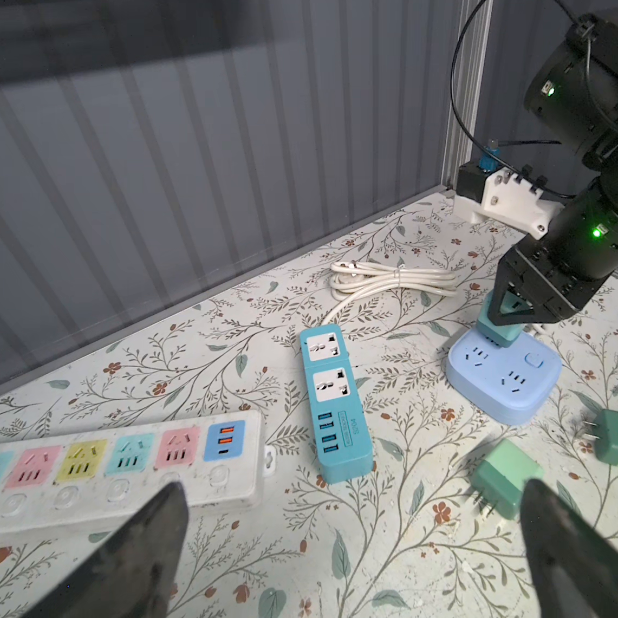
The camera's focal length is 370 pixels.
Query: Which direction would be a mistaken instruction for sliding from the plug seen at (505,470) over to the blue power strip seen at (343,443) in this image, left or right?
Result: Right
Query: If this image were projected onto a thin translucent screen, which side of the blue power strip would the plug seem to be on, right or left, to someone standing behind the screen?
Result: Left
